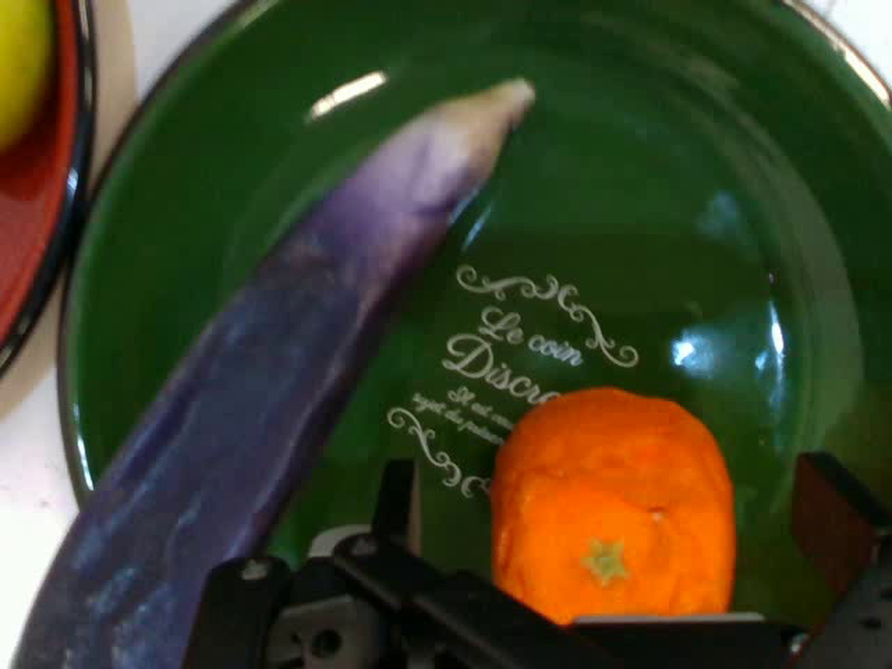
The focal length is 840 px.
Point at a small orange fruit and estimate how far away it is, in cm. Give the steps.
Pixel: (613, 494)
Opposite edges: (490, 508), (734, 501)
Apparent span = sqrt((734 - 490)^2 + (508 - 501)^2) = 244 px
Real span: about 5.5 cm
Depth = focal length * real span / apparent span = 840 * 5.5 / 244 = 18.9 cm
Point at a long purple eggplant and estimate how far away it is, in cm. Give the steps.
Pixel: (294, 378)
Opposite edges: (203, 331), (333, 417)
Apparent span = sqrt((333 - 203)^2 + (417 - 331)^2) = 156 px
Real span: about 3.6 cm
Depth = focal length * real span / apparent span = 840 * 3.6 / 156 = 19.4 cm
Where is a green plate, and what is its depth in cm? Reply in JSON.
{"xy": [697, 167], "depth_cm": 22.4}
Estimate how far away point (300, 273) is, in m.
0.199
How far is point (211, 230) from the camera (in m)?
0.237
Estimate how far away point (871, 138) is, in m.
0.195
